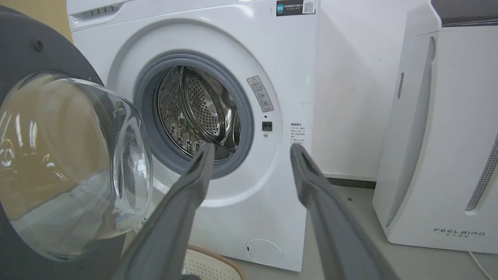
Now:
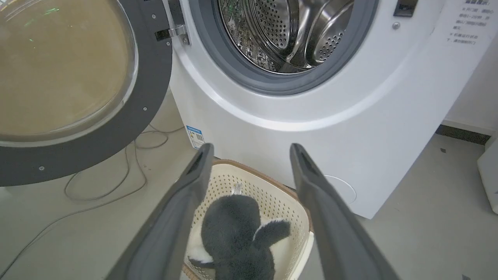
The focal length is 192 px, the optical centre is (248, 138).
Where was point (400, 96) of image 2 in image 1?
[280, 174]
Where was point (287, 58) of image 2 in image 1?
[221, 142]
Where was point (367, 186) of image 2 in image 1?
[286, 241]
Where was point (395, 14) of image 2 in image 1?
[263, 129]
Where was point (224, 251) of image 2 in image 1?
out of view
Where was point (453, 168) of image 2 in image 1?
[358, 212]
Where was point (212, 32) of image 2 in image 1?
[153, 136]
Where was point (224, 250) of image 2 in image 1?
out of view
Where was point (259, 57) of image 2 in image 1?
[197, 144]
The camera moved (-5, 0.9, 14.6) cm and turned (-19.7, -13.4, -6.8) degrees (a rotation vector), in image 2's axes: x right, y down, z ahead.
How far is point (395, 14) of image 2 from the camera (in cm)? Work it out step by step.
Match in image 1: (263, 129)
Lens distortion: too large to triangulate
Depth by eye ≈ 24.3 cm
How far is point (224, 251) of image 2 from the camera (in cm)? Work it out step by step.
Match in image 1: out of view, so can't triangulate
Depth by eye ≈ 37.9 cm
